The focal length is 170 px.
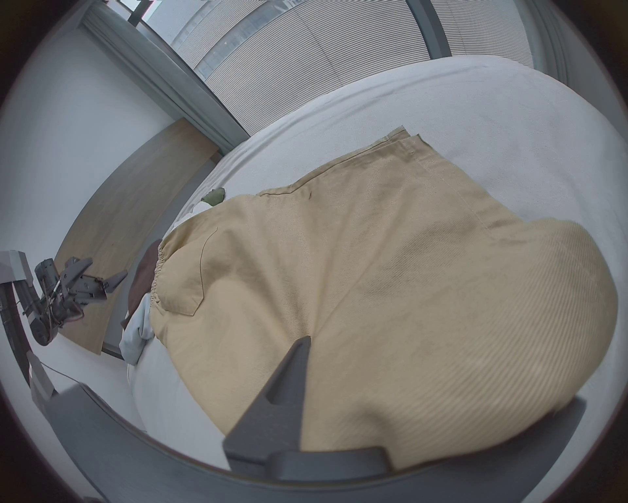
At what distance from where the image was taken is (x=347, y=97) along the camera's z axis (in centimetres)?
40.0

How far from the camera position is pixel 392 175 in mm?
146

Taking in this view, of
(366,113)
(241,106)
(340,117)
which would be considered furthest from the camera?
(241,106)

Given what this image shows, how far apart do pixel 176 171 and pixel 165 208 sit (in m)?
0.266

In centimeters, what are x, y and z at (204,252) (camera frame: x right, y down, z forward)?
(-12.7, 0.1, 17.9)

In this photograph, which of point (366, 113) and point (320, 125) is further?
point (320, 125)

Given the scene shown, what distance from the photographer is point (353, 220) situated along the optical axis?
0.459ft

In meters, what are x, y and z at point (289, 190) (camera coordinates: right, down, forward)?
(-0.033, -0.086, 0.229)

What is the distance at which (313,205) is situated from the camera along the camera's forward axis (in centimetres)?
18.6

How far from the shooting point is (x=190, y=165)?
2.961 feet

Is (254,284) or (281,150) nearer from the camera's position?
(254,284)

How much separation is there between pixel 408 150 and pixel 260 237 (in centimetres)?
18.5

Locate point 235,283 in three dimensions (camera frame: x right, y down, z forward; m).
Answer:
(-0.078, 0.032, 0.160)

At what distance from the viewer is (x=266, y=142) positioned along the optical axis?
1.610ft

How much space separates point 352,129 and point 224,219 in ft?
0.818

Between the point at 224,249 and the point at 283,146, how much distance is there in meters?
0.334

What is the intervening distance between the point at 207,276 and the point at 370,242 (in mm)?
177

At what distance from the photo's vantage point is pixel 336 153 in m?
0.224

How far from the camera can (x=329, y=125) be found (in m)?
0.306

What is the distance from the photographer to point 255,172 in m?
0.381

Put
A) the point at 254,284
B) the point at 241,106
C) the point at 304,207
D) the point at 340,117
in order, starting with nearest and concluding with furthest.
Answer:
the point at 254,284 → the point at 304,207 → the point at 340,117 → the point at 241,106

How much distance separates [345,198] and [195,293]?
0.206 metres

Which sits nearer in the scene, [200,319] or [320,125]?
[200,319]
